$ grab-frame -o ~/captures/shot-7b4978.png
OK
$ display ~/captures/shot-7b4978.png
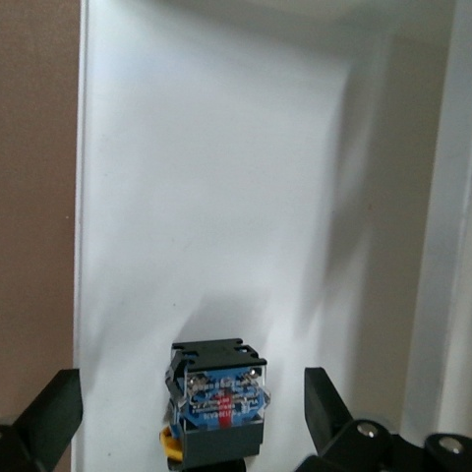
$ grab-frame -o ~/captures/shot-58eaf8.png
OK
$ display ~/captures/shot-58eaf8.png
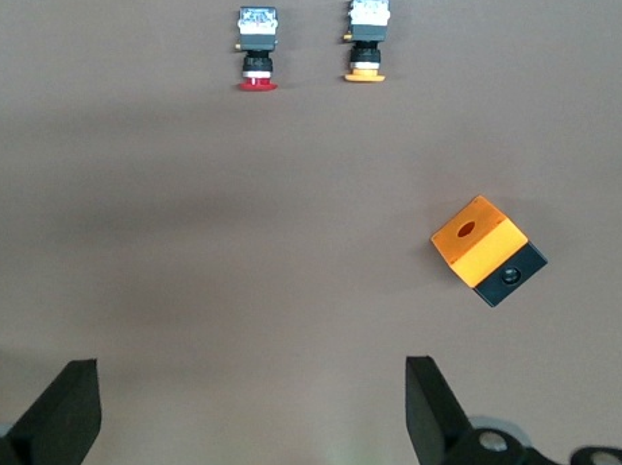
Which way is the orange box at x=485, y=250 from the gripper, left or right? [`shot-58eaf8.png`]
Right

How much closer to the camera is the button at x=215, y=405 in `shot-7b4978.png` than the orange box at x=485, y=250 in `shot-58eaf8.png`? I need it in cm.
35.3 centimeters

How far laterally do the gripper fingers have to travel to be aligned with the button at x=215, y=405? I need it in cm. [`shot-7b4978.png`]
Right: 1.0 centimeters

